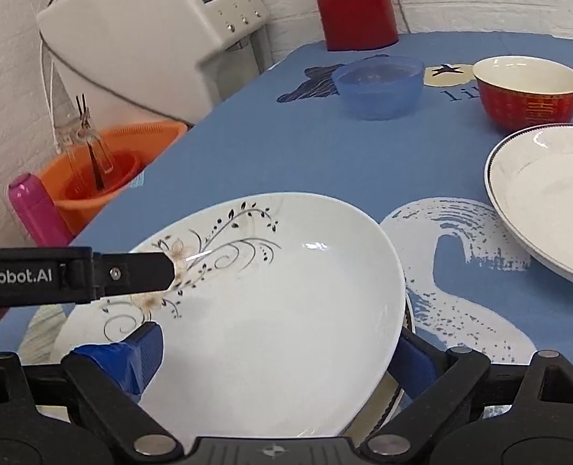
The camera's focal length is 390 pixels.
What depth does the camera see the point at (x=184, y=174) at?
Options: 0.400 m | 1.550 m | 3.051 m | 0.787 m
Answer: 0.400 m
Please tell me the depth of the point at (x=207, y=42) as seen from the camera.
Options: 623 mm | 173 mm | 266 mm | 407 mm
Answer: 623 mm
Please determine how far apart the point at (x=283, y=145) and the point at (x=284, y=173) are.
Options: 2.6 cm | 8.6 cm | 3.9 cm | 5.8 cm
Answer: 5.8 cm
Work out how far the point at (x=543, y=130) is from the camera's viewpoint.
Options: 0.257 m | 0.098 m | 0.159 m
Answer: 0.257 m
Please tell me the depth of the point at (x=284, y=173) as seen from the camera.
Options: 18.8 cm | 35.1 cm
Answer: 35.1 cm
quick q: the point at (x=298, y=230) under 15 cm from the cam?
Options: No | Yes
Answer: No
